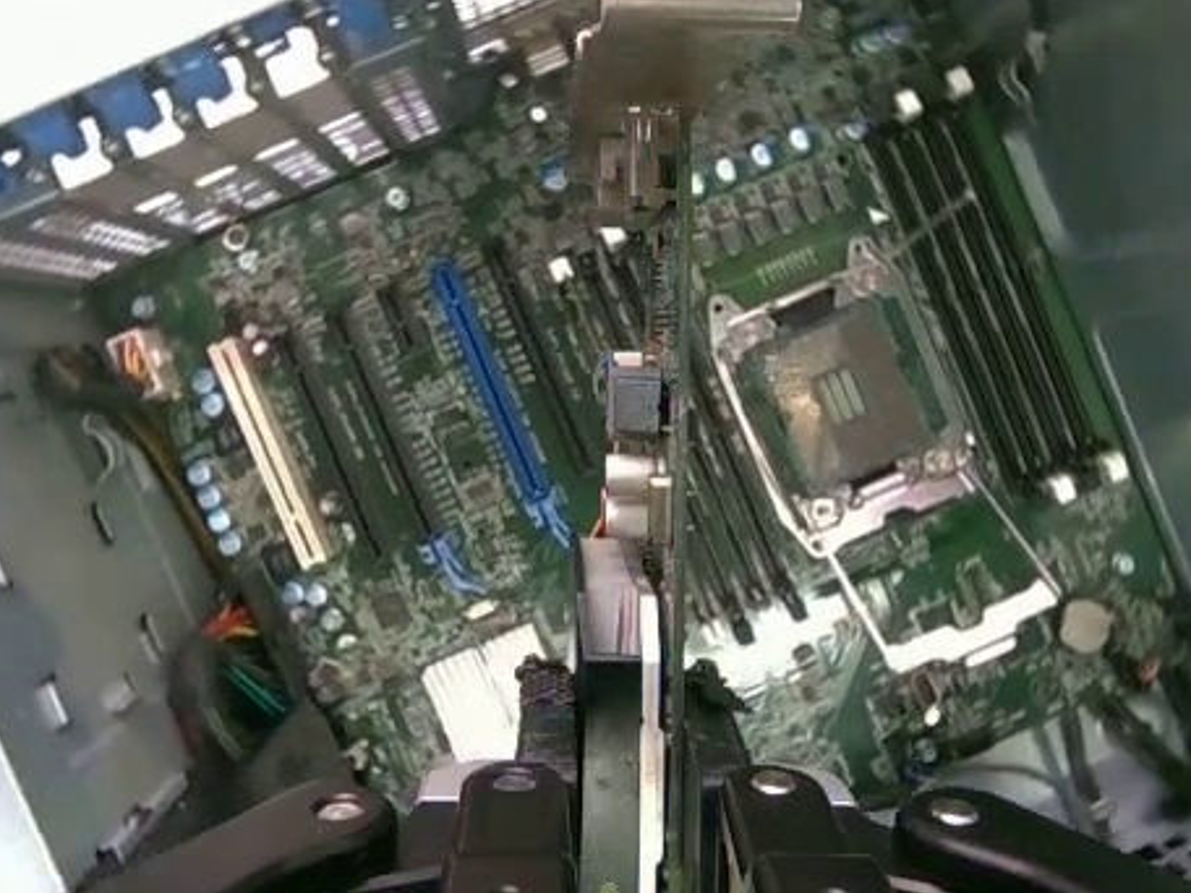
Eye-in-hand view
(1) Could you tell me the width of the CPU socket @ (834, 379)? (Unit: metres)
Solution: Around 0.078 m across.
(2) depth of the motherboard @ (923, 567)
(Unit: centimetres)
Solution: Its depth is about 37.8 cm.
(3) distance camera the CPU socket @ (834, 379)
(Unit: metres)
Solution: Somewhere near 0.376 m.
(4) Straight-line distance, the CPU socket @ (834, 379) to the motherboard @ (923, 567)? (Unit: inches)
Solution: Best guess: 3.0 in.
